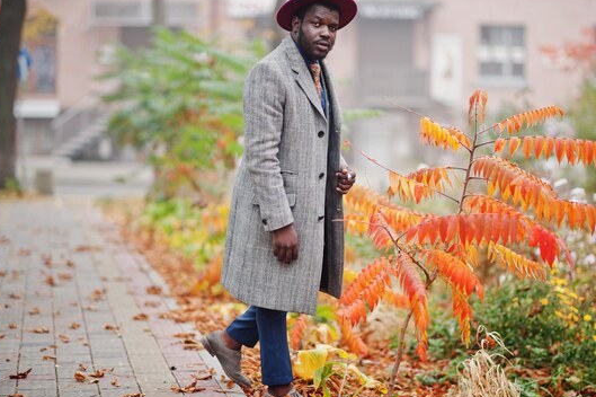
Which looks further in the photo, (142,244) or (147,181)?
(147,181)

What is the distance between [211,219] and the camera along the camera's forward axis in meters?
8.26

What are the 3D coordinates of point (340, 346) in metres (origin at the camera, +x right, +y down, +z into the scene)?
(0.31, 1.08, 6.12)

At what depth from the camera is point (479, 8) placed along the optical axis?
116ft

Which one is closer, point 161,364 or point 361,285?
point 361,285

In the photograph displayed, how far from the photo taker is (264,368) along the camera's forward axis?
4.44 metres

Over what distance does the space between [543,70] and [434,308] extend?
102 ft

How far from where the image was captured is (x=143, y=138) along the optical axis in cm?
1252

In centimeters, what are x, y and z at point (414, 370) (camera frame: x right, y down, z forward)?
(78, 116, 569)

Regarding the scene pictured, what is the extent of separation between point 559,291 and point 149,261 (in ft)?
17.1

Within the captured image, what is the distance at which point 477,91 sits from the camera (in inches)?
156

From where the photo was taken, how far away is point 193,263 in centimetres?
930

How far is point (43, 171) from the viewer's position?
756 inches

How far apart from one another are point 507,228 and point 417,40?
109 ft

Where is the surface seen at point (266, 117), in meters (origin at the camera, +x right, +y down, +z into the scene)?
(-0.15, -0.39, 4.11)

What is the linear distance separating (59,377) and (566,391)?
3047 mm

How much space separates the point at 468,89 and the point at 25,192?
21754 mm

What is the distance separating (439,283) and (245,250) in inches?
140

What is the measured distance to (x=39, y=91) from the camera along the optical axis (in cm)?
3652

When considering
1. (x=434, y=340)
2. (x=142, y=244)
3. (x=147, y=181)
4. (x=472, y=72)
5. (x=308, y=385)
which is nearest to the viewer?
(x=308, y=385)

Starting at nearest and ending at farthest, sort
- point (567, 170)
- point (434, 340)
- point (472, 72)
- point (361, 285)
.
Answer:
point (361, 285), point (434, 340), point (567, 170), point (472, 72)

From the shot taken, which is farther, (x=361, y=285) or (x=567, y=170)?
(x=567, y=170)

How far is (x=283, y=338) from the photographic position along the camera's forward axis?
443cm
